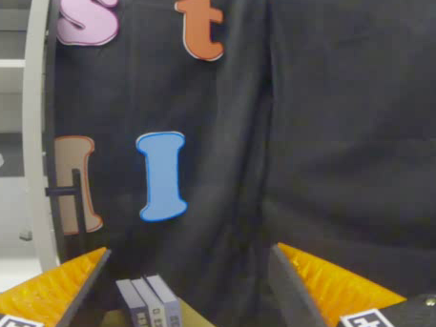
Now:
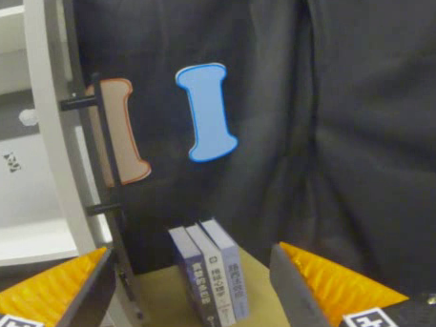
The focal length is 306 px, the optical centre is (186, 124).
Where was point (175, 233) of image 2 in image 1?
[121, 284]
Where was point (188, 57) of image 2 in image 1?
[151, 123]
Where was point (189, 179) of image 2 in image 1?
[137, 237]
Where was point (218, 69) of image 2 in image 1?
[178, 137]
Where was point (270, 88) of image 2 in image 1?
[224, 157]
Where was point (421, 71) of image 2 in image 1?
[369, 153]
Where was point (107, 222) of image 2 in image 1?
hidden
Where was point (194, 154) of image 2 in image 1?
[144, 214]
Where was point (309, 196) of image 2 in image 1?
[250, 259]
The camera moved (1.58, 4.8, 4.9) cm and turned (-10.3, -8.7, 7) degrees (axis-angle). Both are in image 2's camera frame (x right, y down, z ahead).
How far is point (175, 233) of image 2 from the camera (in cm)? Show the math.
Same point in image 1: (121, 284)
Lens distortion: too large to triangulate
Estimated depth: about 59.6 cm
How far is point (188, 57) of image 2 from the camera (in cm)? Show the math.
Same point in image 1: (151, 123)
Lens distortion: too large to triangulate
Estimated depth: about 85.1 cm
